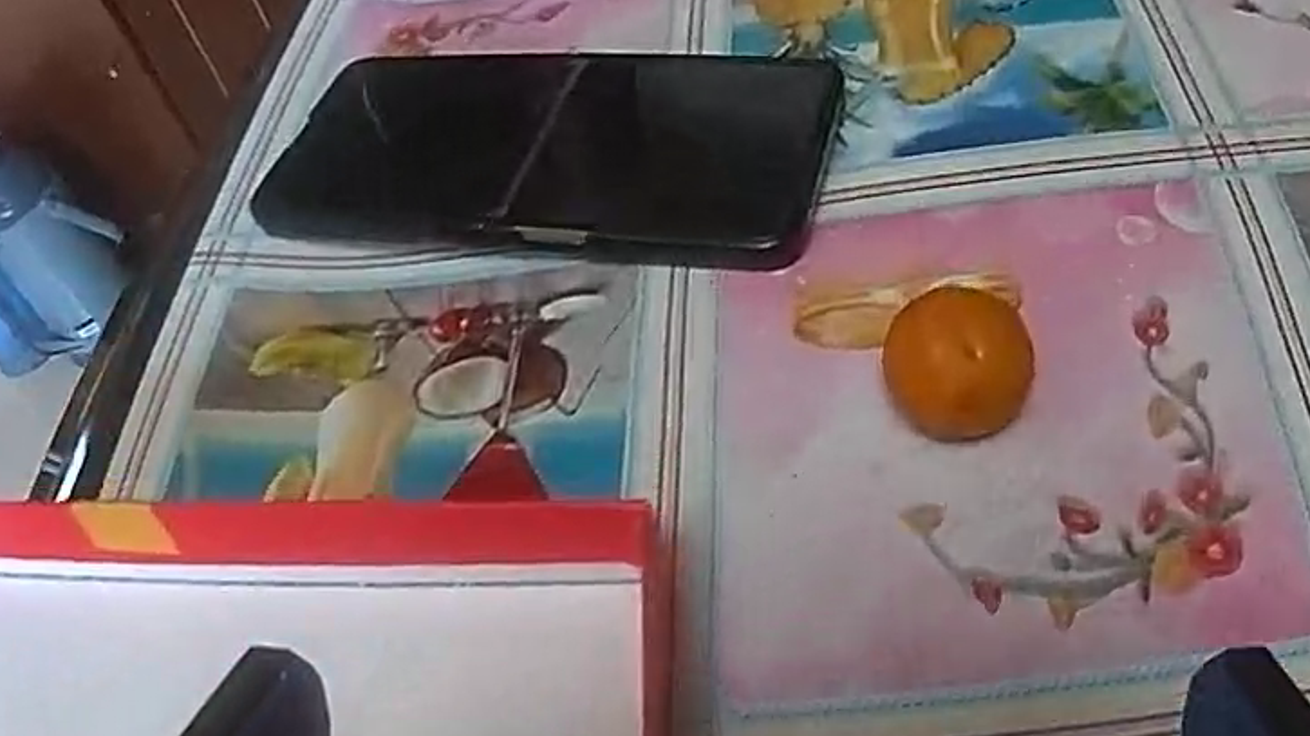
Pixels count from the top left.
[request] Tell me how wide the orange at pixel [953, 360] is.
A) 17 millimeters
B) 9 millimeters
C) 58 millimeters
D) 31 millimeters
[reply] D
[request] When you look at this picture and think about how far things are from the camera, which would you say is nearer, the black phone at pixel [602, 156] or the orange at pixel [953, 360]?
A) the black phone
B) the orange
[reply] B
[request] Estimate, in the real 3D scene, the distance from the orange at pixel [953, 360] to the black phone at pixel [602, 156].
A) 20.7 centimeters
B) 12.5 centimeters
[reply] B
